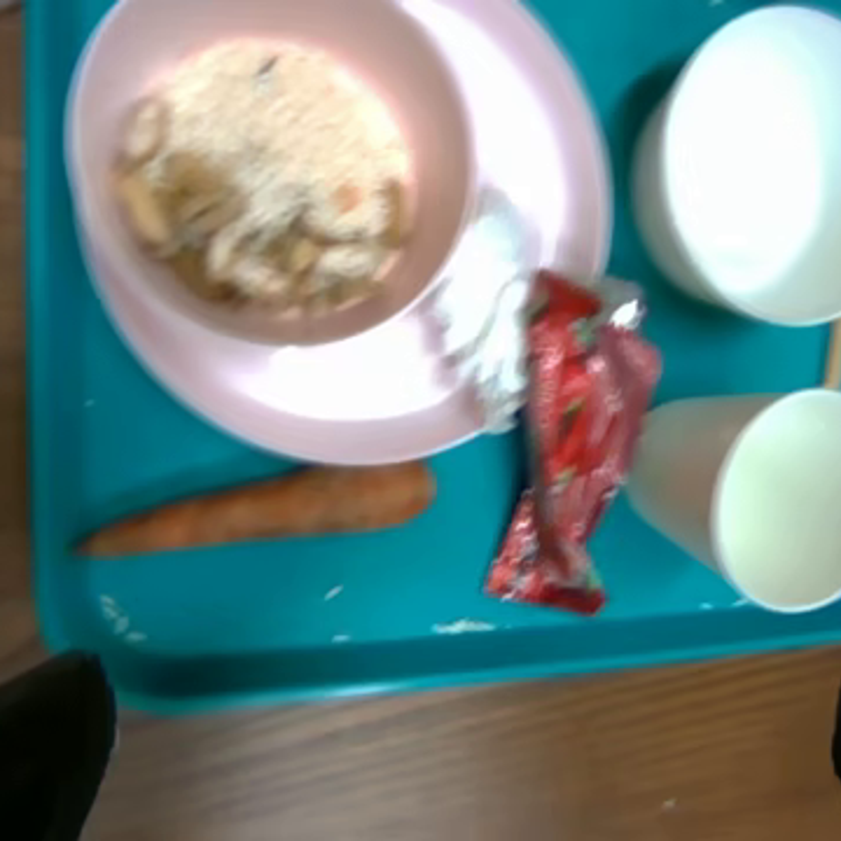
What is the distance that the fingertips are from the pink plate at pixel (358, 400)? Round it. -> 8 in
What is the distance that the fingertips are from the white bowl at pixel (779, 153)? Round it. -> 12 in
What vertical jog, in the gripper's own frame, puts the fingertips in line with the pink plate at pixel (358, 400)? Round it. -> down: 2 in
